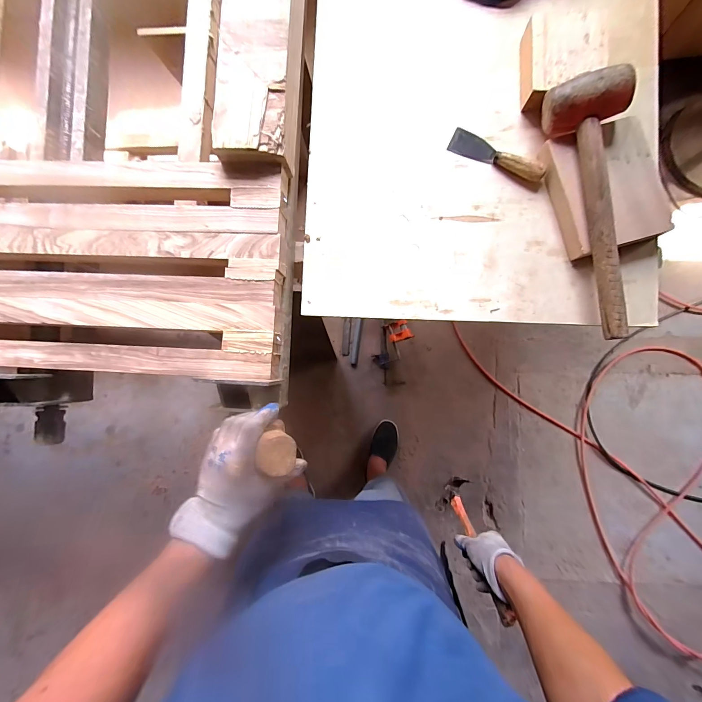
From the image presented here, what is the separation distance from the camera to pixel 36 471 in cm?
144.0

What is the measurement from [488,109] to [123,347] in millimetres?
751

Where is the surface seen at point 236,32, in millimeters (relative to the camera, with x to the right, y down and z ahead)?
(-173, -483, 494)

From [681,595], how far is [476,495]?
0.77 m

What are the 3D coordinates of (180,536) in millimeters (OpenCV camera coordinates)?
(-192, 208, 367)

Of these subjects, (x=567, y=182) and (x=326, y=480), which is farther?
(x=326, y=480)

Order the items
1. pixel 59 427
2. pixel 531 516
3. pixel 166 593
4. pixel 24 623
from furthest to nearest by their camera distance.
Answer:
pixel 24 623 > pixel 531 516 > pixel 59 427 > pixel 166 593

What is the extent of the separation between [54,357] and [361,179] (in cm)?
59.9

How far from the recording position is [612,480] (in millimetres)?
1238

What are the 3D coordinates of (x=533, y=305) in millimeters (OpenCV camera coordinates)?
(310, -78, 555)

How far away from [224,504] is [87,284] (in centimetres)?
43.1

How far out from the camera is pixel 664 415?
1.28m

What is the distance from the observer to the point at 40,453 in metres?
1.42

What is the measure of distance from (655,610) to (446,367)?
1133mm

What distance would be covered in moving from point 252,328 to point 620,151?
2.141 feet

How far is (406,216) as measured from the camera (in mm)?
580

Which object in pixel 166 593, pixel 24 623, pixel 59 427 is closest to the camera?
pixel 166 593

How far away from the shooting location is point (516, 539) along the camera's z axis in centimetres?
124.3

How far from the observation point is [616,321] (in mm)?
490

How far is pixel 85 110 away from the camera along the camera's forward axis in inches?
23.51

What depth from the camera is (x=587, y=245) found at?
20.32 inches

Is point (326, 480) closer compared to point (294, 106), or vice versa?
point (294, 106)

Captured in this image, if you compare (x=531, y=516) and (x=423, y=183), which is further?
(x=531, y=516)
